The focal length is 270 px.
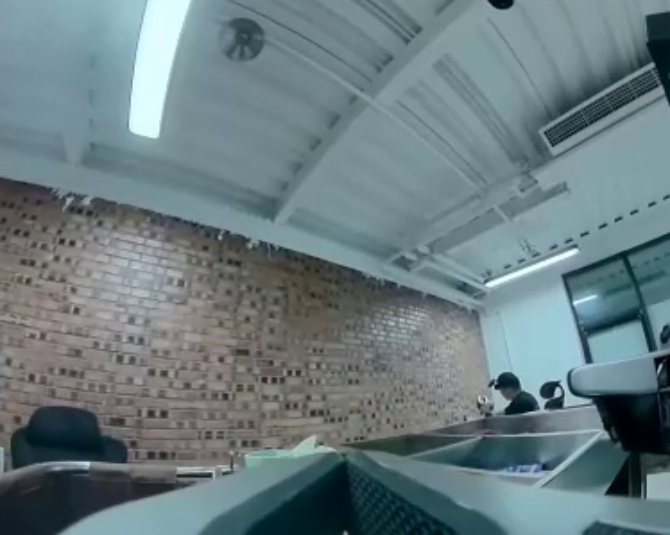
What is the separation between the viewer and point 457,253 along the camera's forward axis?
4.217 meters

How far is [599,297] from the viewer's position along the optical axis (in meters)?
3.371

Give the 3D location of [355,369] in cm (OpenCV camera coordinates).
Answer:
(23.6, 118.2, 293.8)

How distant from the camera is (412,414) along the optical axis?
3124 mm

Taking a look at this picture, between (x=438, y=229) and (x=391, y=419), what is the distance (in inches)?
101.08

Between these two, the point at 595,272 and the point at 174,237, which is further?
the point at 595,272

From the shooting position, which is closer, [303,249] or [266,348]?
[266,348]

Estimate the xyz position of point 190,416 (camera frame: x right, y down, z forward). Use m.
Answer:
(-1.194, 1.159, 1.818)

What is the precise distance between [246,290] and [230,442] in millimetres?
1450

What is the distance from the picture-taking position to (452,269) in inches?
166.83

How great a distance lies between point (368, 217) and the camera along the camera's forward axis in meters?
3.540

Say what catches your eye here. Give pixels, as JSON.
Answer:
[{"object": "ceiling tube light", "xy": [176, 13]}]

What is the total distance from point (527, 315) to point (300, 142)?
4.696 meters

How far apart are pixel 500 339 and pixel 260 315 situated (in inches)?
173.15

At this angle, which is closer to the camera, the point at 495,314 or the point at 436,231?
the point at 436,231

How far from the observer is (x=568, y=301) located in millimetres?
3764

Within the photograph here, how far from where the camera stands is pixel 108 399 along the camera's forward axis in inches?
60.91

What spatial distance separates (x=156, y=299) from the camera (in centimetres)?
213.3
